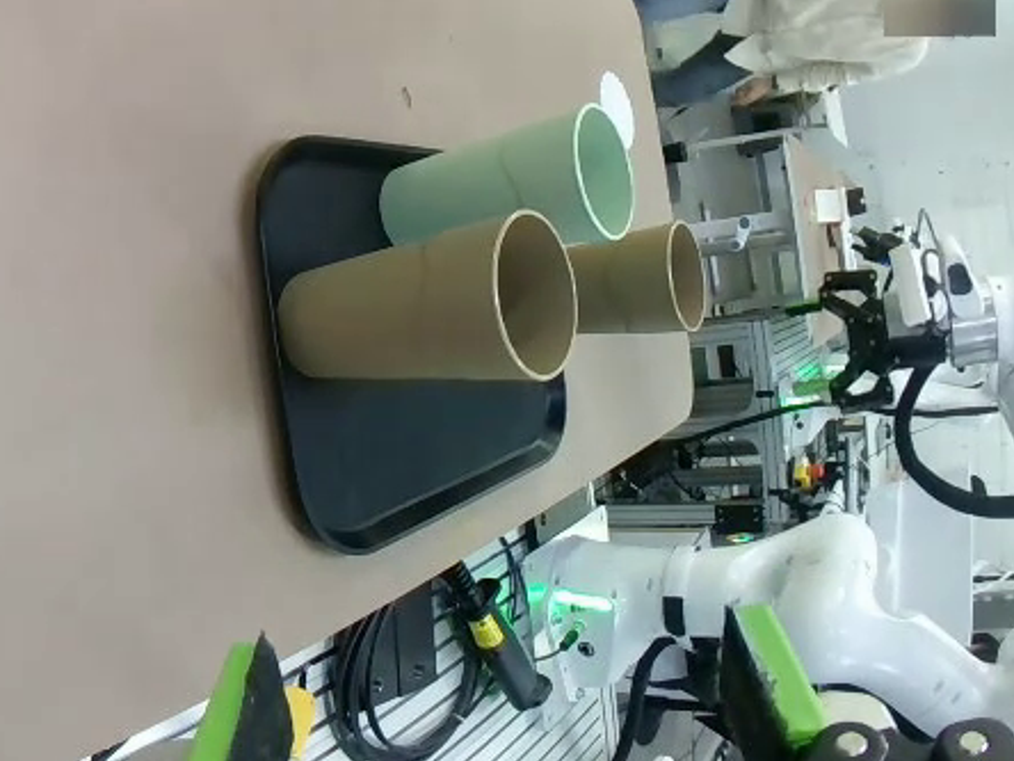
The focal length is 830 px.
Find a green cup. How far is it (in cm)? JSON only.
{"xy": [562, 167], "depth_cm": 47.8}
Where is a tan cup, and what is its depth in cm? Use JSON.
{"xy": [476, 300], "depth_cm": 38.6}
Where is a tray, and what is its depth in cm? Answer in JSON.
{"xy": [384, 458], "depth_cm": 54.9}
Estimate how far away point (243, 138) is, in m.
0.469
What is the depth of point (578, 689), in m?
1.011
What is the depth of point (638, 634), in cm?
95.3
